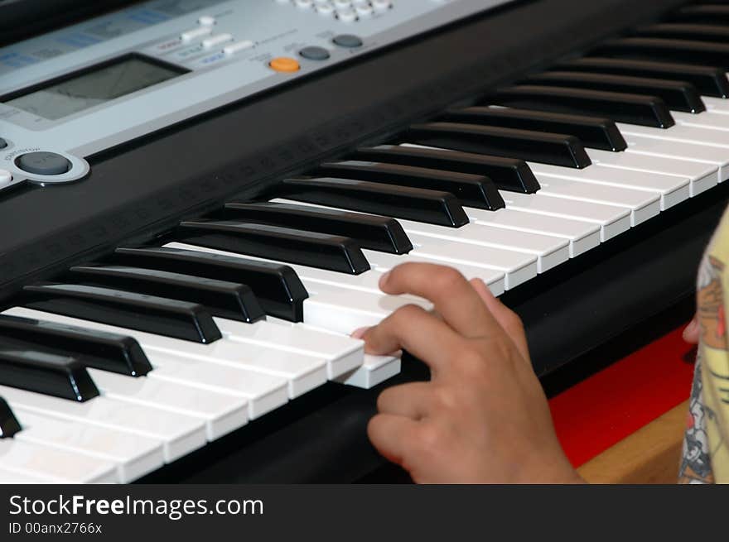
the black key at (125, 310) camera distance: 31 in
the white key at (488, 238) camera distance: 33 in
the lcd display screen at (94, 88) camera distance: 37 in
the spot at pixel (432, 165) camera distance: 36 in
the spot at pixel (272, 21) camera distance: 40 in
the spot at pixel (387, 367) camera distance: 30 in
